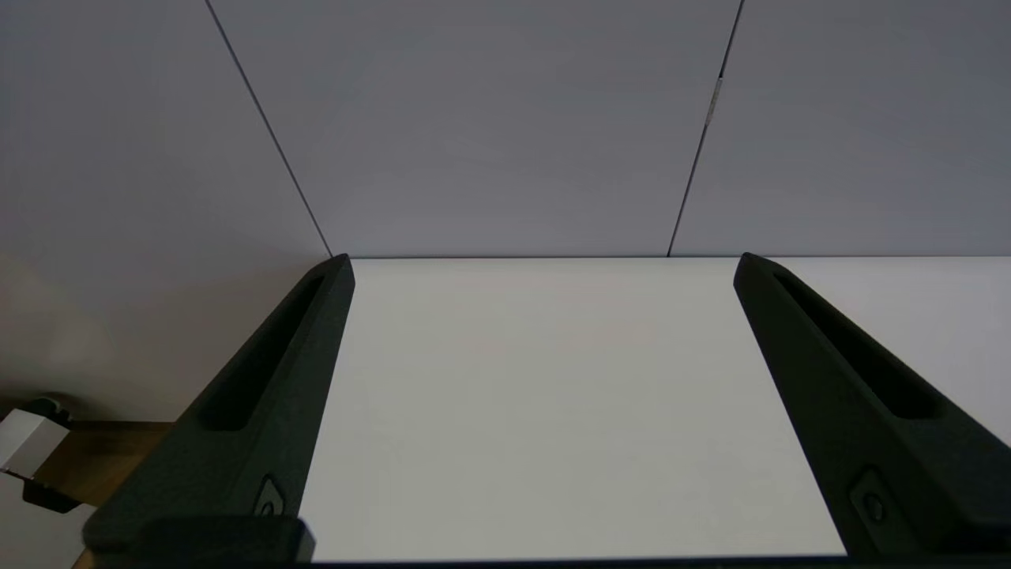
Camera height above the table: 460mm
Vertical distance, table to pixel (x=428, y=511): 0mm
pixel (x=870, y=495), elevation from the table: 376mm
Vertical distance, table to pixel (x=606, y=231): 48mm
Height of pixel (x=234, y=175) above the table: 138mm
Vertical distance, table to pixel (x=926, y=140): 164mm
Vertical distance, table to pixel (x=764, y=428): 0mm
